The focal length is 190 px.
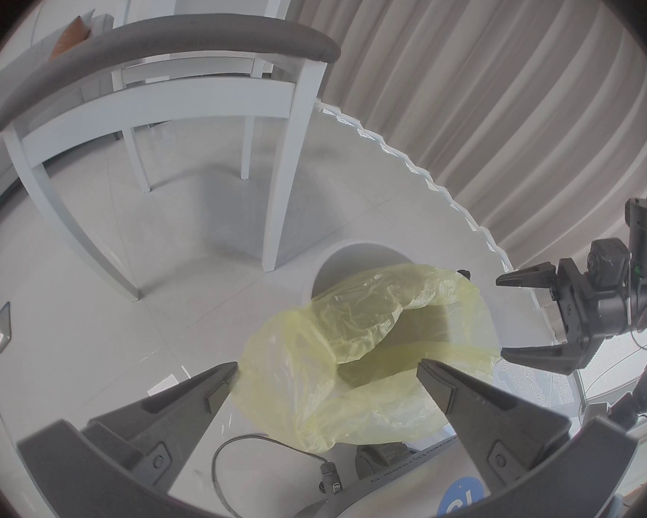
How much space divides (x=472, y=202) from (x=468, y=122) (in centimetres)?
51.4

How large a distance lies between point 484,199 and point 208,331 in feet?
4.954

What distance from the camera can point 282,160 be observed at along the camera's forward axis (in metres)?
0.240

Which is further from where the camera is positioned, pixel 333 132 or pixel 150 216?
pixel 333 132

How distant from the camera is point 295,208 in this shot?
2.056 feet

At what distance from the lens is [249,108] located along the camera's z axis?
0.540 ft

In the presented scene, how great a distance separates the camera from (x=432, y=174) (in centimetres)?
115.5

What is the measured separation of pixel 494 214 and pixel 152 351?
1.633 meters

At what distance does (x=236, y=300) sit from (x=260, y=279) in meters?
0.076

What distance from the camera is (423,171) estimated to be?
118.6cm

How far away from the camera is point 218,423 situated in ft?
0.875

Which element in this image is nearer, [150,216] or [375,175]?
[150,216]

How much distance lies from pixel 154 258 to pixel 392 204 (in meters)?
0.889

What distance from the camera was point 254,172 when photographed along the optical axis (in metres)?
0.668

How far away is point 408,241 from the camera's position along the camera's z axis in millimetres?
725

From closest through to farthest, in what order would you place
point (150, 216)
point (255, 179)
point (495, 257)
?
point (150, 216)
point (255, 179)
point (495, 257)

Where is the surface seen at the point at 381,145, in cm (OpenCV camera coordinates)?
(41.3, -81.3, 124.8)

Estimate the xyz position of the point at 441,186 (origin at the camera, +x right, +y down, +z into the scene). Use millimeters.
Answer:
(794, -499, 1149)

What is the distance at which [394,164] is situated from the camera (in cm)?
111.9

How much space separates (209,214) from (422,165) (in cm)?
131.1

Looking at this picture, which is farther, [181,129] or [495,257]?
[495,257]

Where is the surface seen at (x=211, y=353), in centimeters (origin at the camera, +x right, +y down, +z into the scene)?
(-23.0, 19.1, 33.5)

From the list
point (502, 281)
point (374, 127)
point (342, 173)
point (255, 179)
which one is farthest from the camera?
point (374, 127)
